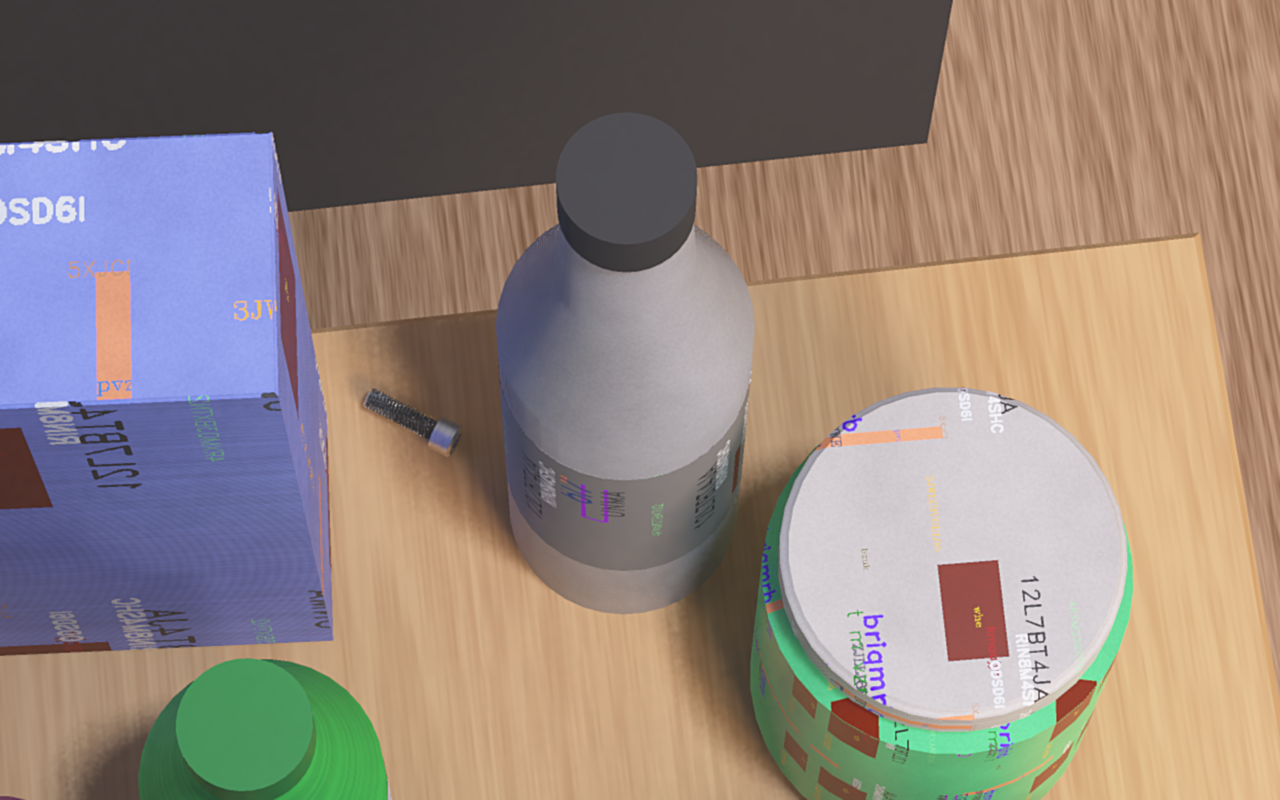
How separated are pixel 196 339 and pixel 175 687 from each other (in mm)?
201

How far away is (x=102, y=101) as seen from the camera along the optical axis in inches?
67.49

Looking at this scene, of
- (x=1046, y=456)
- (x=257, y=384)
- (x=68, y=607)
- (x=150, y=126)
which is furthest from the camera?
(x=150, y=126)

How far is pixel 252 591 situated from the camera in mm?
1081

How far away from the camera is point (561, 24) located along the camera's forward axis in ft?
5.565

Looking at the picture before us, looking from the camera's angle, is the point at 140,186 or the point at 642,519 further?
the point at 642,519

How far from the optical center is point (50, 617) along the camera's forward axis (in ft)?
3.589

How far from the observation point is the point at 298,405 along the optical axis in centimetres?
101.6

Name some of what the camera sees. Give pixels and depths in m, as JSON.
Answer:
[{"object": "bottle", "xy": [624, 377], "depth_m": 0.979}]

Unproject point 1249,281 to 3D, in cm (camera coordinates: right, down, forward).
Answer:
(25.7, -5.0, 184.1)

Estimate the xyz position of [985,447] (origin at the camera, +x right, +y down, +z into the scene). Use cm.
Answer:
(8.1, 1.1, 102.0)

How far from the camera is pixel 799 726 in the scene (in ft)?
3.468

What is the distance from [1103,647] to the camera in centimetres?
102.2

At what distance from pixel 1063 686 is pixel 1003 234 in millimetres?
854

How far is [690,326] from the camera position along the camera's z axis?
0.976 m

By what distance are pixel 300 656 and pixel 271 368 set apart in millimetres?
198

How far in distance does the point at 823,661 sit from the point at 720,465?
64 millimetres

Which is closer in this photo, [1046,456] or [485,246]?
[1046,456]
